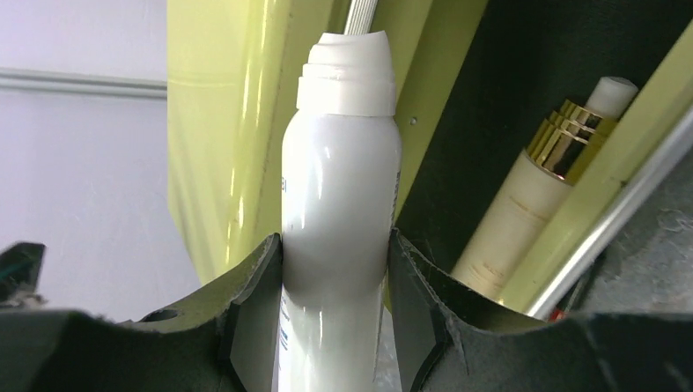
Query: What is the distance between point x=11, y=225 and point x=319, y=11, measured point to point? [cm] Format: JSON
Result: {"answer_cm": 72.7}
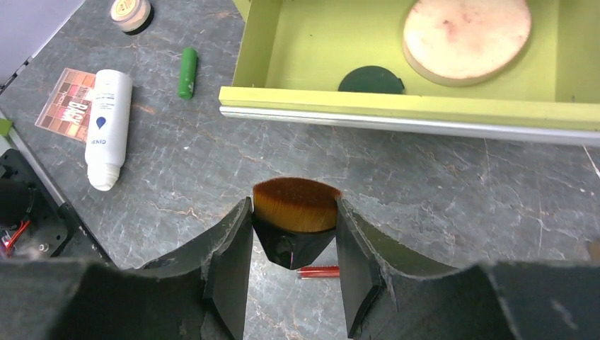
Query: What is the distance between point x=140, y=247 and point x=171, y=112, measured point to point? [cm] Format: JSON
Result: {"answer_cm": 17.5}
